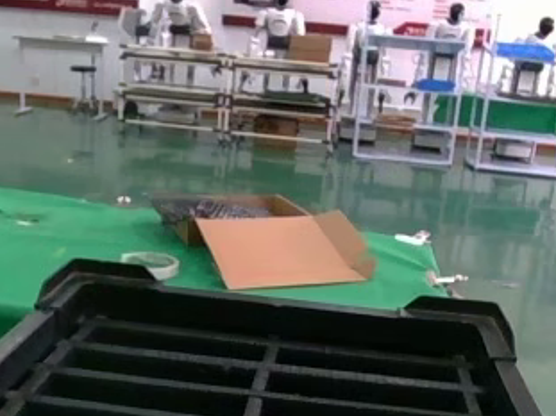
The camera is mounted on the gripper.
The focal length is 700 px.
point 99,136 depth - 5.77 m
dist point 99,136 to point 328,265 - 5.06 m
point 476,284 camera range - 3.39 m
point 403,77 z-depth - 6.13 m
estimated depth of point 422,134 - 6.01 m
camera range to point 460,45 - 5.71 m
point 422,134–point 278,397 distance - 5.75 m
